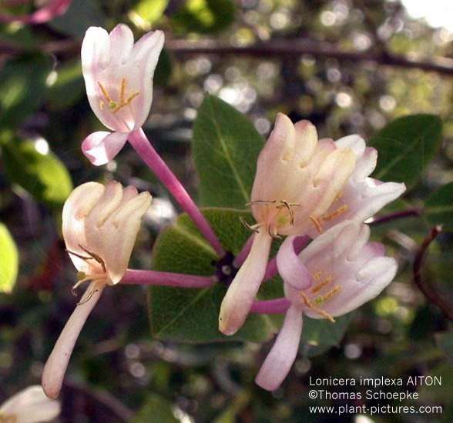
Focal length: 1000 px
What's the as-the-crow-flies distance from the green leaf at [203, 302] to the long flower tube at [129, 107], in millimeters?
34 mm
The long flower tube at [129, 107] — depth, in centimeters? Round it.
16 cm
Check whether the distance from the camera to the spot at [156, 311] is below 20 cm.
yes
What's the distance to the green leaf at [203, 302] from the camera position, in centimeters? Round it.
16 cm
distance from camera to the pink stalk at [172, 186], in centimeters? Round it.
16 cm
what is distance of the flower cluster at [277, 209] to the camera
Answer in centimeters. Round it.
14 cm
